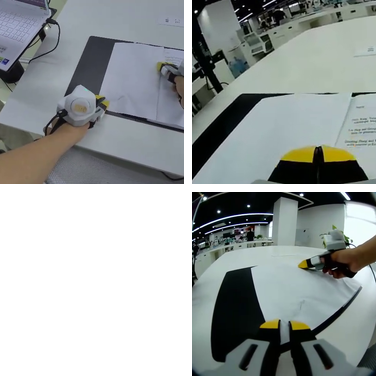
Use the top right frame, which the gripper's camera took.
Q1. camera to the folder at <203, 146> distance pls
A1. I'd estimate 0.242 metres.

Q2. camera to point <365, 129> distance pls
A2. I'd estimate 0.117 metres.

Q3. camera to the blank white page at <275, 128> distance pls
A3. I'd estimate 0.191 metres.

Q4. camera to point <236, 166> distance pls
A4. I'd estimate 0.161 metres.

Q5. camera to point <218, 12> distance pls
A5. I'd estimate 3.906 metres.

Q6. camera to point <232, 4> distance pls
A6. I'd estimate 4.222 metres.

